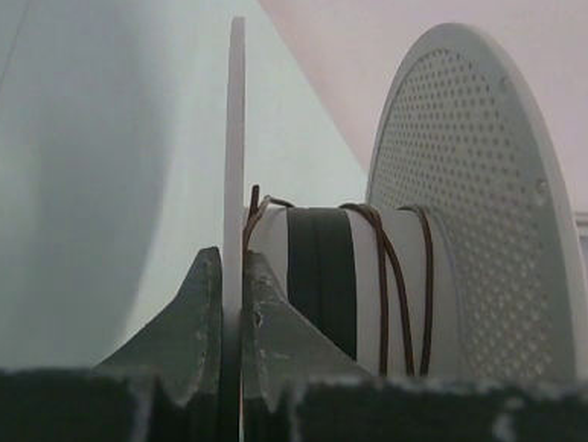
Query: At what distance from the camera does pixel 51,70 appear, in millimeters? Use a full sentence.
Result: Relative to the camera, pixel 51,70 sits at a depth of 230 mm.
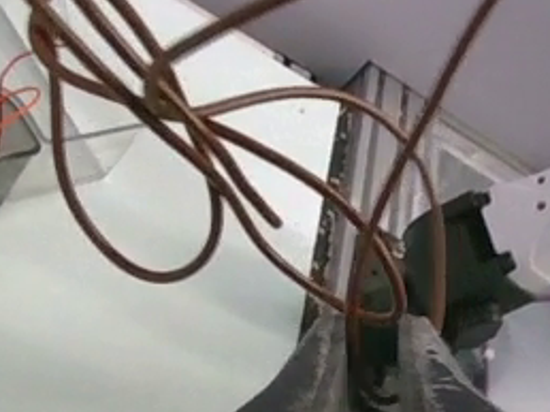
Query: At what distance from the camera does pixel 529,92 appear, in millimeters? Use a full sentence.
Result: Relative to the camera, pixel 529,92 sits at a depth of 825 mm.
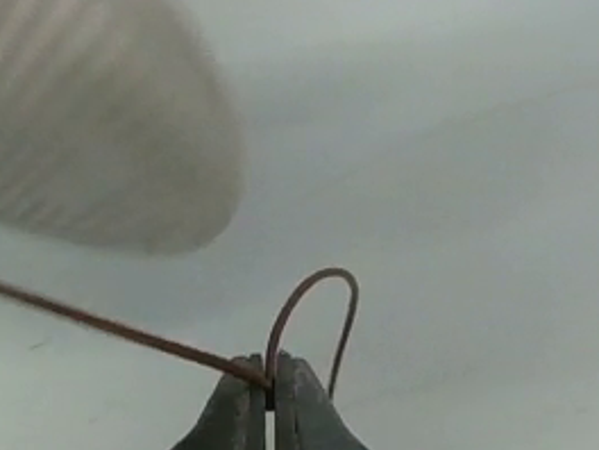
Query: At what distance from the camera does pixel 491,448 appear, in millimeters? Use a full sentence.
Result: Relative to the camera, pixel 491,448 sits at a depth of 406 mm.
